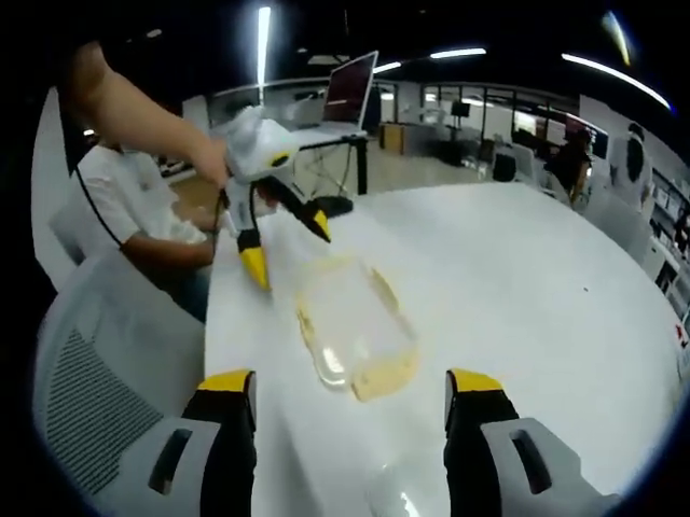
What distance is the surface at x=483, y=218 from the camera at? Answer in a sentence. The depth is 462 mm.
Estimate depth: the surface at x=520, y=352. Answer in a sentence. It's roughly 193 mm from the lens.
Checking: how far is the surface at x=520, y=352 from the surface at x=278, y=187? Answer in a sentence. The distance is about 371 mm.
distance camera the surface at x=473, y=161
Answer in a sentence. It's about 4251 mm away.
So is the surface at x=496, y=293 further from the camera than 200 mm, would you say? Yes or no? yes
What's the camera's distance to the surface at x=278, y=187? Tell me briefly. 291 mm from the camera.
